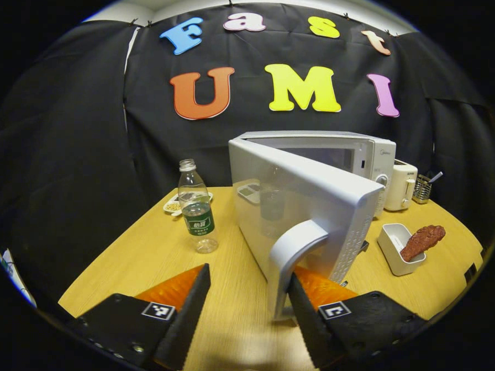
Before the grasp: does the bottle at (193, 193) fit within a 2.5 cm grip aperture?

No.

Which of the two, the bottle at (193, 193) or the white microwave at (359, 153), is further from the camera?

white microwave

